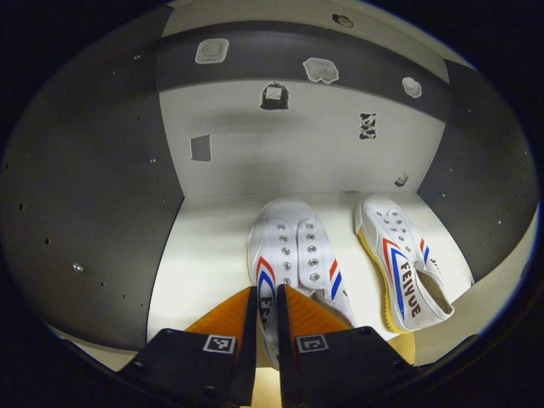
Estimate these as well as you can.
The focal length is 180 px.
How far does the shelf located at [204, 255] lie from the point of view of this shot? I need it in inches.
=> The camera is 8.4in from the shelf located at [204, 255].
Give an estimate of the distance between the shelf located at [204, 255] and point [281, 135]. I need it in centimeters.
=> Estimated: 22.5cm.
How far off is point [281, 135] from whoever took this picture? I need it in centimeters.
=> Approximately 25.9cm.
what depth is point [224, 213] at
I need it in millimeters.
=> It's roughly 284mm from the lens.
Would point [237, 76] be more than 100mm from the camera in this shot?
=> Yes.
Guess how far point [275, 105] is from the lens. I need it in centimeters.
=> About 22.3cm from the camera.
